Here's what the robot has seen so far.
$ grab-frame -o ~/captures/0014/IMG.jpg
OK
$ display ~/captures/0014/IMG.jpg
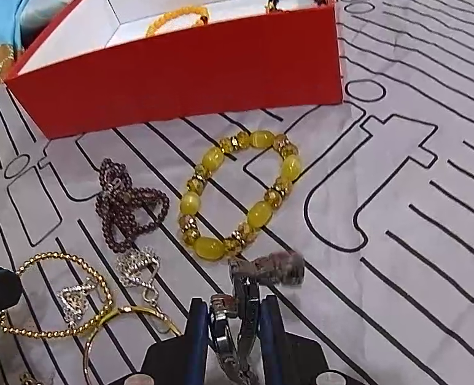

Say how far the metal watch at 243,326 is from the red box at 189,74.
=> The direct distance between the metal watch at 243,326 and the red box at 189,74 works out to 6.1 inches.
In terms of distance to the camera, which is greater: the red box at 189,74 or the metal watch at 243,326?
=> As for the red box at 189,74 and the metal watch at 243,326, the farther away is the red box.
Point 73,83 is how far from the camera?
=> Along the camera's viewing axis, point 73,83 is 9.1 inches out.
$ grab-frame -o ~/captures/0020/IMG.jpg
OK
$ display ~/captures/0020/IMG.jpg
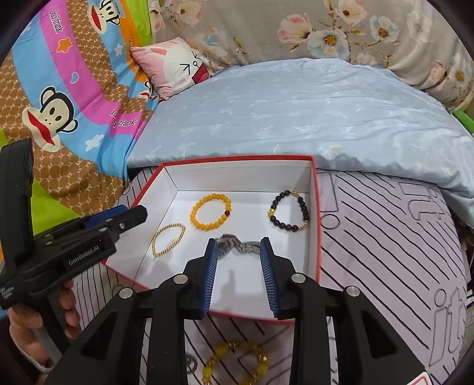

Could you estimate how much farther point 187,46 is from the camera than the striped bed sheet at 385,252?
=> The camera's distance to point 187,46 is greater than its distance to the striped bed sheet at 385,252 by 21.7 inches.
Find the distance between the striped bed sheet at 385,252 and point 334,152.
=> In the real scene, the striped bed sheet at 385,252 and point 334,152 are separated by 6.5 inches, point to point.
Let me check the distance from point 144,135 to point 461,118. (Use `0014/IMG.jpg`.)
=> Point 144,135 and point 461,118 sit about 8.0 inches from each other.
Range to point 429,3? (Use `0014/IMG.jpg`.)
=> The depth of point 429,3 is 10.9 inches.
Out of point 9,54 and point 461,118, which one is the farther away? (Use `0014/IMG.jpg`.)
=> Of point 9,54 and point 461,118, the one with the larger depth is point 9,54.
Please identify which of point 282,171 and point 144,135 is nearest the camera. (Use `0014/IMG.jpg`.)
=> Looking at point 282,171 and point 144,135, what sits nearer the lens is point 282,171.
